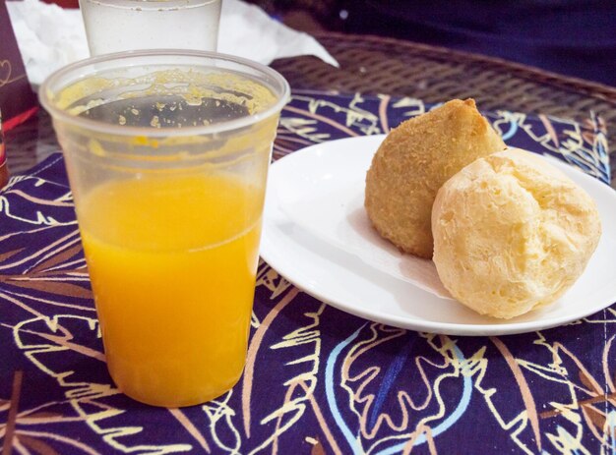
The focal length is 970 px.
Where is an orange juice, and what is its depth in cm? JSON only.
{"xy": [172, 282], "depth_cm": 33.1}
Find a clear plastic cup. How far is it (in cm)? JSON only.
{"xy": [169, 209], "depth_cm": 32.1}
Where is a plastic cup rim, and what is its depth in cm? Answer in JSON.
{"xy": [153, 130], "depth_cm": 30.0}
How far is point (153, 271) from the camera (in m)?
0.328
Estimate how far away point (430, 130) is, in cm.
44.6
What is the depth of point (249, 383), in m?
0.366
